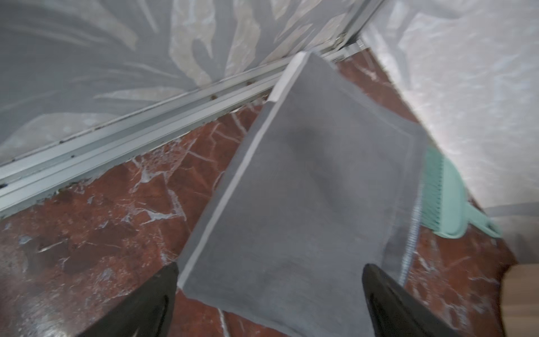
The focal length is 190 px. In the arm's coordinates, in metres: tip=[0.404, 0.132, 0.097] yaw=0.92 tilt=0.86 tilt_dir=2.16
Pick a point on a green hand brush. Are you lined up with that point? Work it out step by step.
Green hand brush: pixel (448, 212)
Spot straight below the gripper: (241, 260)
Offset right in the image ≈ 0.296 m
Offset up in the image ≈ 0.045 m
Image right, in the arm's axes = (cos(yaw), sin(yaw)) = (cos(0.92), sin(0.92)) = (0.606, 0.796)
Image up, in the arm's axes = (-sin(yaw), cos(yaw)) = (-0.796, 0.606)
Move = offset right · image right + offset up · image up = 0.296 · (0.606, 0.796) + 0.045 · (-0.796, 0.606) = (0.144, 0.263) m
Goal = tip + move = (0.404, 0.132) + (0.144, 0.263) = (0.548, 0.395) m
Distance to move = √(0.144² + 0.263²) = 0.300 m
Lined up (within 0.02 m)? 0.300 ≥ 0.02, so no
